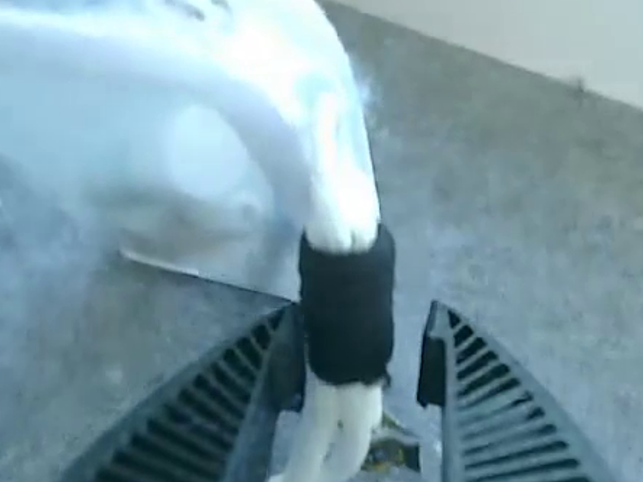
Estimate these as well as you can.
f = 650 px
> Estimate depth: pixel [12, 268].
30.0 centimeters
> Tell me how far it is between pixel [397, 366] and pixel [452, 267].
6.4 centimeters
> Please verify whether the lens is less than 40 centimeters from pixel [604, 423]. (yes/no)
yes
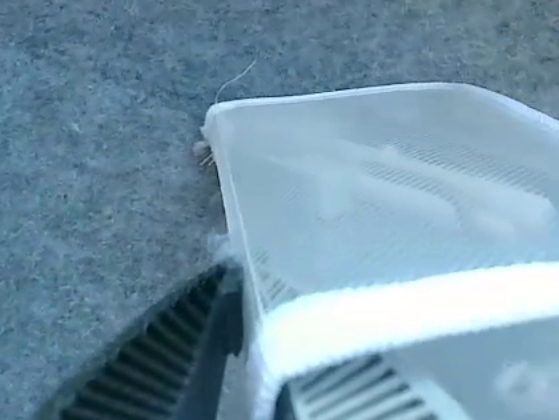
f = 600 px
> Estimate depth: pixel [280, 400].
9.7 centimeters
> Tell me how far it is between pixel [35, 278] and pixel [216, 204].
9.3 centimeters
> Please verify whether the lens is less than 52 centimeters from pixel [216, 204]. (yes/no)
yes
